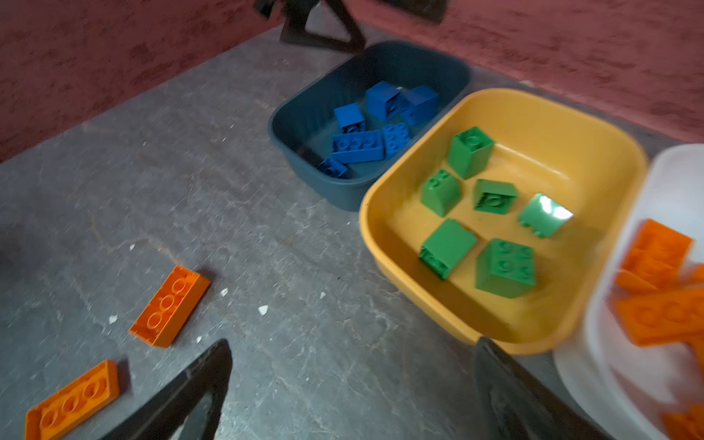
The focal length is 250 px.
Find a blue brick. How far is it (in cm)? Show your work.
Pixel: (355, 147)
Edges: (332, 150), (382, 144)
Size in pixels = √((382 - 332)² + (150 - 144)²) = 50 px
Physical size ≈ 6.6 cm
Distance = focal length · physical size / size in pixels = 250 · 6.6 / 50 = 33.0 cm
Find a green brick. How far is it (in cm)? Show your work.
Pixel: (451, 242)
Edges: (429, 267), (463, 227)
Size in pixels = √((463 - 429)² + (267 - 227)²) = 52 px
Physical size ≈ 4.7 cm
Distance = focal length · physical size / size in pixels = 250 · 4.7 / 52 = 22.6 cm
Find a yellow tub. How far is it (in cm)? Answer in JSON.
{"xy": [563, 154], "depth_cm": 26.9}
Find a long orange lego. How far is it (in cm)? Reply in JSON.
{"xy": [91, 391], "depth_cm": 21.4}
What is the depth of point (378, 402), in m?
0.196
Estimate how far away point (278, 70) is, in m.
0.480
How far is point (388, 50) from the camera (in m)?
0.361
